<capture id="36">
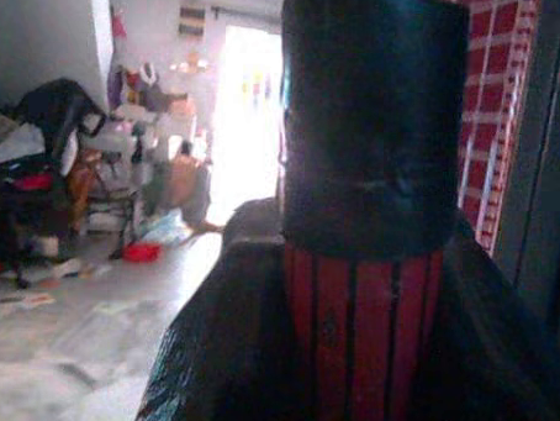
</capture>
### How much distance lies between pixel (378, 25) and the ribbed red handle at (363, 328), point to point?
3.5cm

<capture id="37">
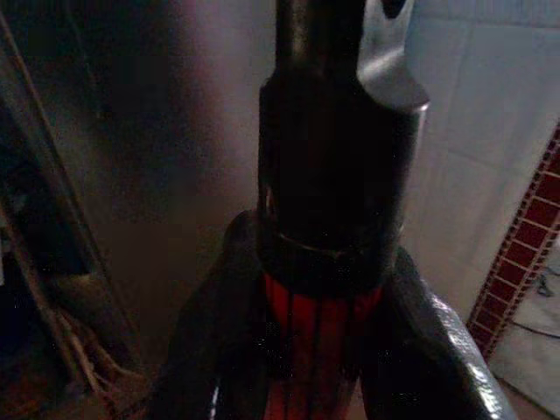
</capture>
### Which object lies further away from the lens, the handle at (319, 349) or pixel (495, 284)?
Pixel (495, 284)

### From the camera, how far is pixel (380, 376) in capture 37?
6.4cm

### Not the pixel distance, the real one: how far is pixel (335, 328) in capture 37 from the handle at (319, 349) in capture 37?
0.6cm

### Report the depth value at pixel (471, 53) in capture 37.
59.6cm

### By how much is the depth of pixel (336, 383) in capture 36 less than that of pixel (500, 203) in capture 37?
58.4cm

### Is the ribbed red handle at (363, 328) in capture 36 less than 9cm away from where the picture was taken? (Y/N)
Y

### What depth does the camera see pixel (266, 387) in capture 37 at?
6.4cm

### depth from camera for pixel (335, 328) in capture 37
6.2cm

